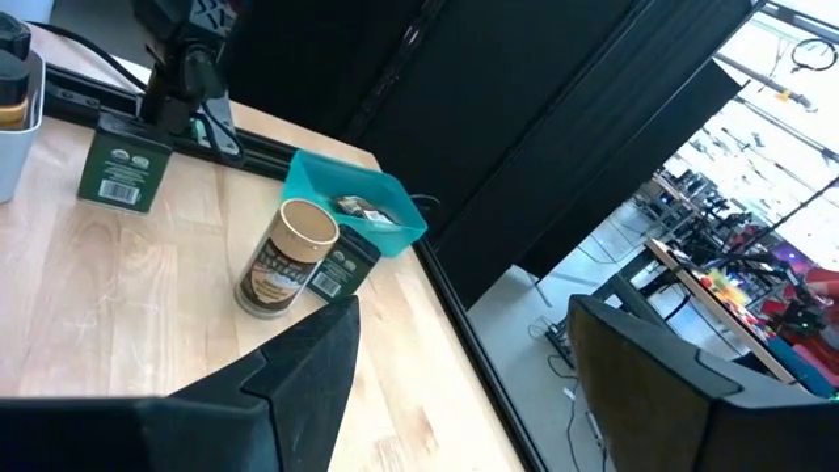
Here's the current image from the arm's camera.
Prompt: With respect to the gripper, is the black lid at pixel (13, 67) located on the left or on the right? Answer in a sentence.
Response: For the black lid at pixel (13, 67), it's left.

Prompt: Please tell me how far I should go up or down in the gripper frame to center on the black lid at pixel (13, 67). Answer in a sentence.
Response: That's 2.5 inches up, gripper frame.

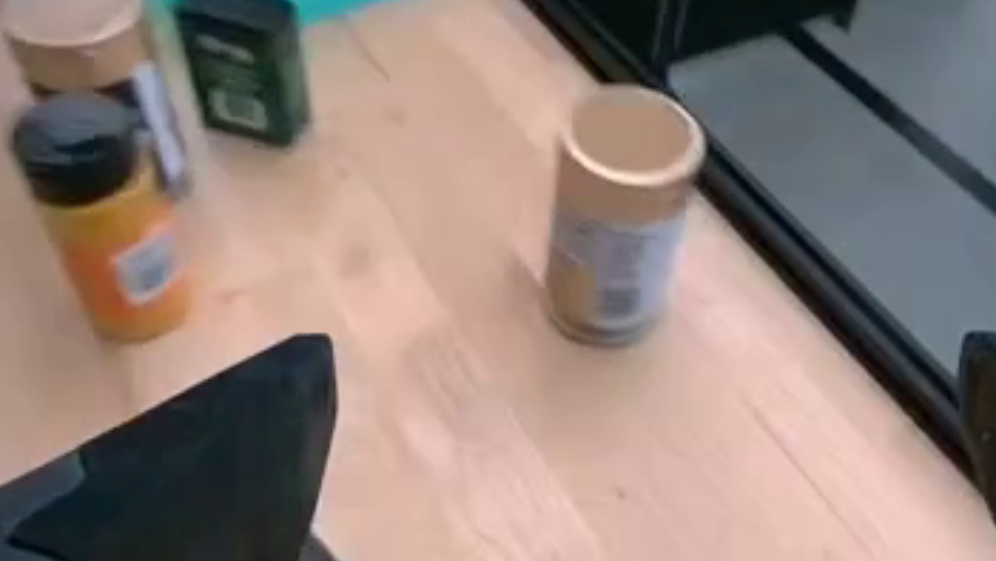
Prompt: With respect to the gripper, is the round tan container at pixel (78, 32) located on the left or on the right? Answer in a sentence.
Response: For the round tan container at pixel (78, 32), it's left.

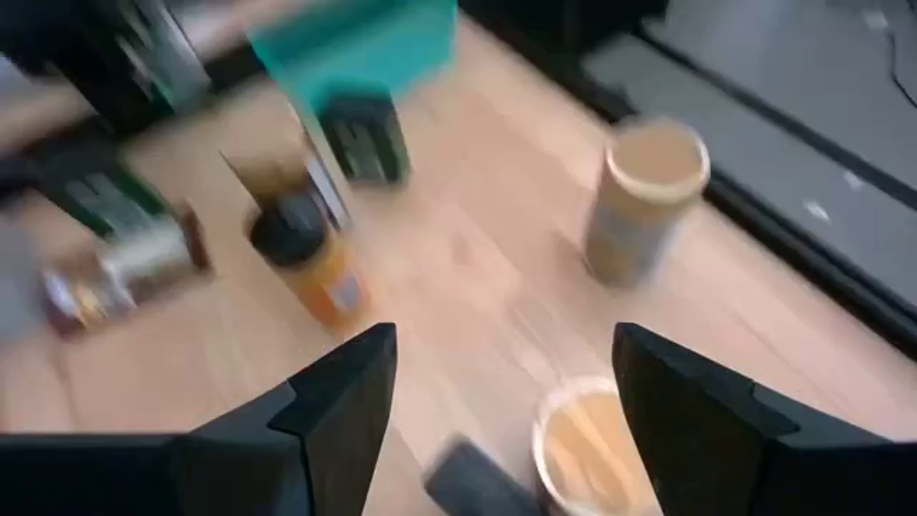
Prompt: With respect to the gripper, is the tan round container at pixel (593, 478) located on the left or on the right? Answer in a sentence.
Response: For the tan round container at pixel (593, 478), it's right.

